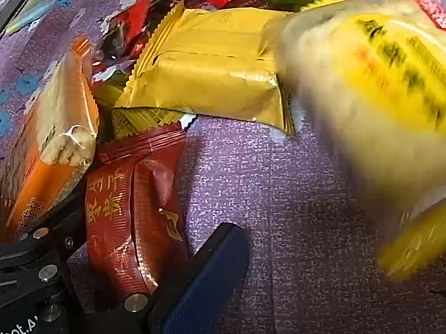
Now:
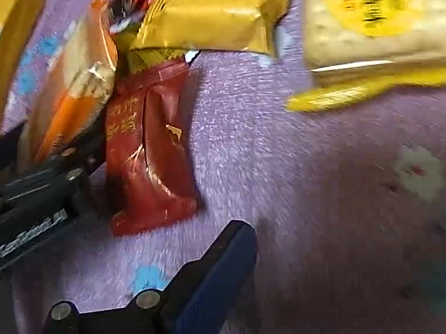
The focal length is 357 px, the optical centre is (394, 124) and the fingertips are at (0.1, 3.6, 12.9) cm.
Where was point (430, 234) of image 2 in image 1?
out of view
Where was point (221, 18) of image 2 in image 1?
[227, 81]
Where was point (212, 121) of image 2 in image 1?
[216, 206]
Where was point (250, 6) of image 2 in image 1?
[263, 71]
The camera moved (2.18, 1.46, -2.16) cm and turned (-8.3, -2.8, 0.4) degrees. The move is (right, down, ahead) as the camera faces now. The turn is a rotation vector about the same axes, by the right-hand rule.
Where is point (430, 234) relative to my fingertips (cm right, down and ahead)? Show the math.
In image 1: out of view, so can't triangulate
Estimated depth ≈ 12.1 cm
Right of the camera ≈ 1.3 cm
Down from the camera ≈ 3.9 cm
From the fingertips = (right, down, depth) − fingertips = (1.3, 3.9, 12.1) − (0.1, 3.6, 12.9) = (1.2, 0.3, -0.8) cm
Between the fingers? yes
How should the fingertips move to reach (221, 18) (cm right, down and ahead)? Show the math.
In image 1: (227, 81)
Lens distortion: too large to triangulate
Estimated depth ≈ 14.2 cm
Right of the camera ≈ -7.8 cm
Down from the camera ≈ -4.8 cm
From the fingertips = (right, down, depth) − fingertips = (-7.8, -4.8, 14.2) − (0.1, 3.6, 12.9) = (-7.9, -8.4, 1.3) cm
Between the fingers? no
